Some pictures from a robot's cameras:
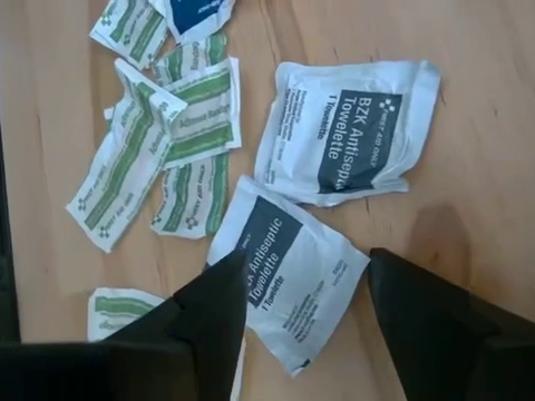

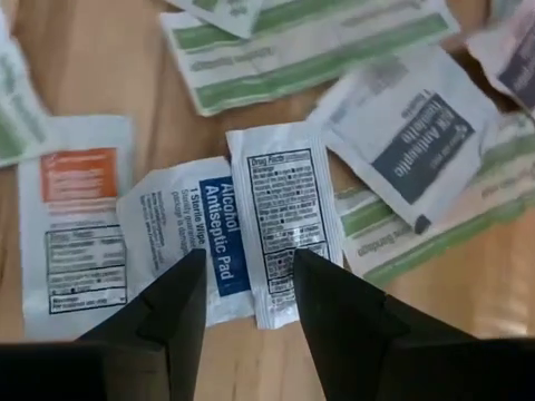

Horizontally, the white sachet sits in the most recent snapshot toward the right.
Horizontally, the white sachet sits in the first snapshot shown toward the right.
